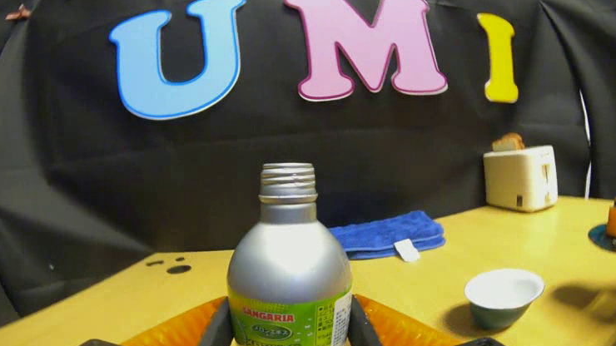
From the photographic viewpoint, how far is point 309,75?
0.477 metres

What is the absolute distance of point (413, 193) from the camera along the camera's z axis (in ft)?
1.870

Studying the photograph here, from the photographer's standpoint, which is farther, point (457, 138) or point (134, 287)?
point (457, 138)

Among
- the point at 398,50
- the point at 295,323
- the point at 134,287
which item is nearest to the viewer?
the point at 295,323

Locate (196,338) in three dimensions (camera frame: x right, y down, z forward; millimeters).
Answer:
(-44, 78, 82)

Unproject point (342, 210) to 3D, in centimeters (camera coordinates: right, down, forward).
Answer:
(7.3, 9.0, 54.8)

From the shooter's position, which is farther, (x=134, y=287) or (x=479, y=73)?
(x=479, y=73)

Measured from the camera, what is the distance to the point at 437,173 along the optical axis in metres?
0.572

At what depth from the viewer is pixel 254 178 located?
0.509m

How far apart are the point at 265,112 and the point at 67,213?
0.548 metres

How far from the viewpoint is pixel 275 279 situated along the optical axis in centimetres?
9.2

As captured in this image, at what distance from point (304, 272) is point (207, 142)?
44.3 centimetres

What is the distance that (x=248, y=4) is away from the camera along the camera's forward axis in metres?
0.435

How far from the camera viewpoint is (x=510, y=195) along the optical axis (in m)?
0.526

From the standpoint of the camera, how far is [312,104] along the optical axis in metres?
0.492

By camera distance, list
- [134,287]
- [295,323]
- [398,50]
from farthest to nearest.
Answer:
[398,50] > [134,287] > [295,323]

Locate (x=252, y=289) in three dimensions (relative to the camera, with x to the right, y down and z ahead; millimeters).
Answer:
(-21, 52, 93)

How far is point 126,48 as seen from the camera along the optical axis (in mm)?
411

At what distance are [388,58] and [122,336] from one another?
690mm

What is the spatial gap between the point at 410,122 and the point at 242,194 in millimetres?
389

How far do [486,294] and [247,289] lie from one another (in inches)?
8.82

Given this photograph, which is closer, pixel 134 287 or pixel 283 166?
pixel 283 166

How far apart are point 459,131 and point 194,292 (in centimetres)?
65.5
